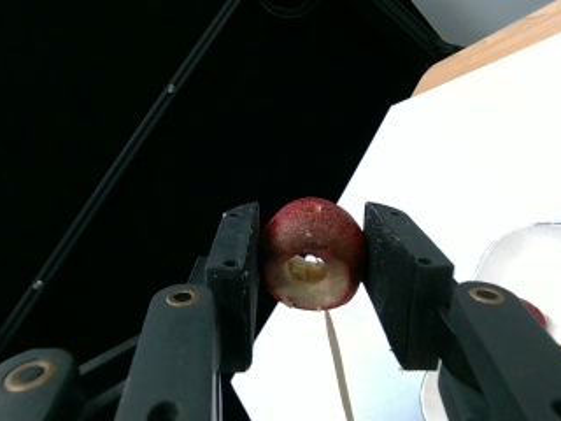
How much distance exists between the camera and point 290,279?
0.309 feet

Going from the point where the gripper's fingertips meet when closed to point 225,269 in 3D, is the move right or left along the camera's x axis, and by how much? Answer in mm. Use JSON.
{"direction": "left", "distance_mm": 19}

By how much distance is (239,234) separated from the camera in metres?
0.09

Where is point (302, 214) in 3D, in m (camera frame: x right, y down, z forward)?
(0.006, 0.001, 0.095)

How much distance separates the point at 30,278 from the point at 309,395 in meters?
1.12

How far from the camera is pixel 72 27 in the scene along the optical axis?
3.837 feet

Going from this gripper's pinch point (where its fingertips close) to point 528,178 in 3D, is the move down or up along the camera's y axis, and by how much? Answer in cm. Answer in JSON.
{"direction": "up", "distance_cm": 3.2}

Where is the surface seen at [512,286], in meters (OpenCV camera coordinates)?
(0.158, 0.052, 0.257)

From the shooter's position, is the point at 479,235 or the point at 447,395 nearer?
the point at 447,395

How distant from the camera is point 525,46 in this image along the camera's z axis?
16.78 inches

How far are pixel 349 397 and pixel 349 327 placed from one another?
76 millimetres

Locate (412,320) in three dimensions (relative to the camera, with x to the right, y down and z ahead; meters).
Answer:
(0.026, 0.021, 0.075)

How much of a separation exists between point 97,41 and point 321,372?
1.24 metres

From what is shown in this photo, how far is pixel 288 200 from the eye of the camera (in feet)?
4.64

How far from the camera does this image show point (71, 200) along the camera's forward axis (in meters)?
1.19

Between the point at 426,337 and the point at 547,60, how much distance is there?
0.40 metres

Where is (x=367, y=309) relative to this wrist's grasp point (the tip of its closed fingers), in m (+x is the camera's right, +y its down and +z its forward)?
(0.080, 0.094, 0.275)

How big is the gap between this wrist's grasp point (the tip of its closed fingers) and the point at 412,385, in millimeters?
232

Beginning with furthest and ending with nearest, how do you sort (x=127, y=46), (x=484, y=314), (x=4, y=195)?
(x=127, y=46) > (x=4, y=195) > (x=484, y=314)

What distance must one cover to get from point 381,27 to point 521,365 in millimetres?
1652

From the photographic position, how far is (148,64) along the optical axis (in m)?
1.25

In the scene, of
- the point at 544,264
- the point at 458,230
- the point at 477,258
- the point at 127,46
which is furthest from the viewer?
the point at 127,46

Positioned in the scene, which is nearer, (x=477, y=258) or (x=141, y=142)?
(x=477, y=258)

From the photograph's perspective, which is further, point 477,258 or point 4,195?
point 4,195

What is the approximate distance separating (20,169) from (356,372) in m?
1.20

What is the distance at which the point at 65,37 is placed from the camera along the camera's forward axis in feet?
3.82

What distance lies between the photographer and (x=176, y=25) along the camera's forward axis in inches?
50.03
